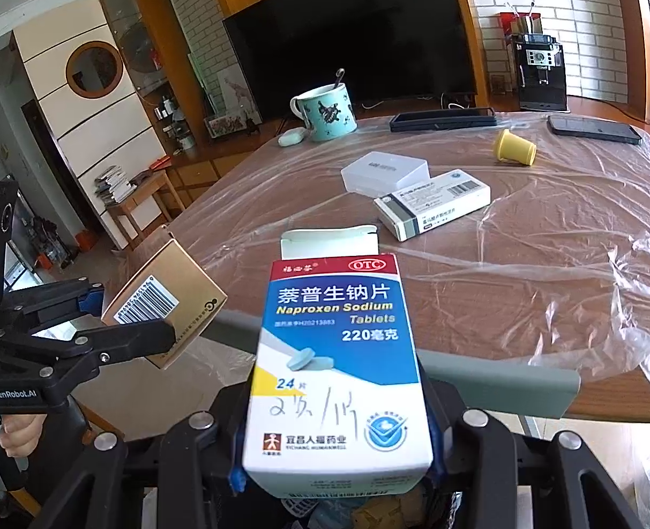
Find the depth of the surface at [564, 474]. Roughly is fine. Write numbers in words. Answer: Five centimetres
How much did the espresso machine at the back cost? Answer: Can't tell from the photo.
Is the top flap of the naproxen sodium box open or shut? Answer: The top flap is open and sticking up.
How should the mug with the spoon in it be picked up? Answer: By the handle, keeping it upright.
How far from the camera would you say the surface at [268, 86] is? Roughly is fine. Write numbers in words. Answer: One hundred sixty-three centimetres
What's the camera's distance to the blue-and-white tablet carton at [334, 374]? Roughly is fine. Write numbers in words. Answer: Eight centimetres
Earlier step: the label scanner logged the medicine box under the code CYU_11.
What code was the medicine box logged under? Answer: The medicine box was logged under the code CYU_11.
